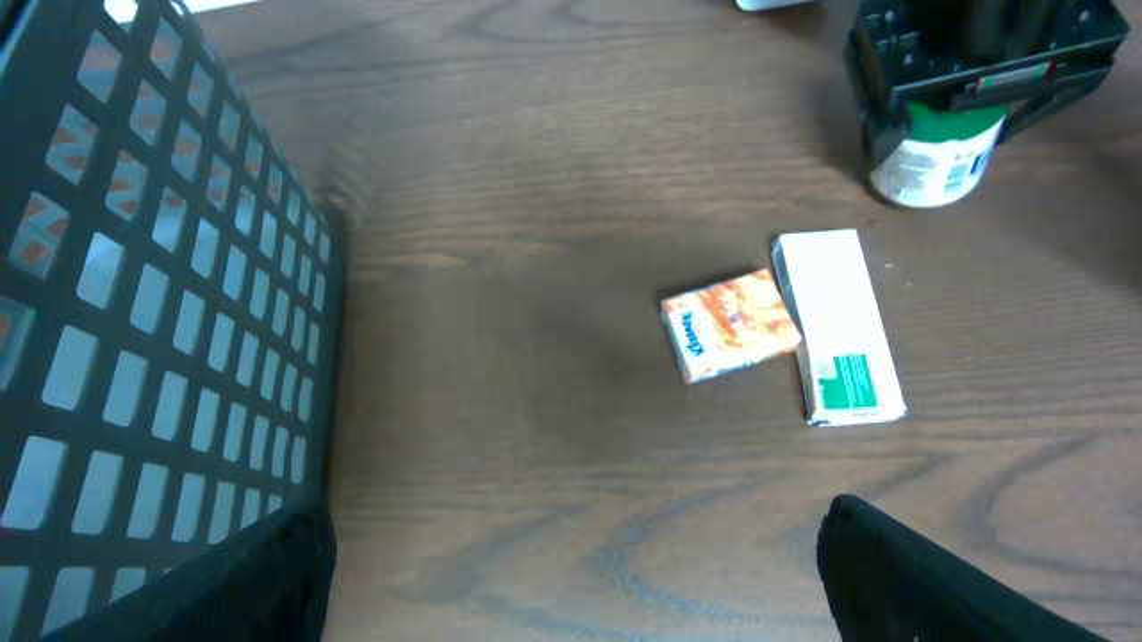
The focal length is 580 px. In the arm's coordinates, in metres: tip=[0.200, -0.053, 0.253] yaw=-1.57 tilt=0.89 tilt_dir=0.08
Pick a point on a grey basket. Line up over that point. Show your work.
Grey basket: pixel (172, 259)
Going straight down, the gripper lands at: (619, 570)
Gap right in the image ≈ -0.176 m
Gap up in the image ≈ 0.112 m
Image right, in the arm's axes = (cos(yaw), sin(yaw)) = (cos(-1.57), sin(-1.57)) = (0.001, -1.000)
Image up, in the arm's axes = (-sin(yaw), cos(yaw)) = (1.000, 0.001)
Move = gap right × image right + gap up × image up = -0.176 × (0.001, -1.000) + 0.112 × (1.000, 0.001) = (0.112, 0.176) m
Goal = tip + move = (0.200, -0.053) + (0.112, 0.176) = (0.312, 0.123) m
Distance to move = √(0.112² + 0.176²) = 0.209 m
Lined up before the move (within 0.02 m)? 0.209 ≥ 0.02, so no
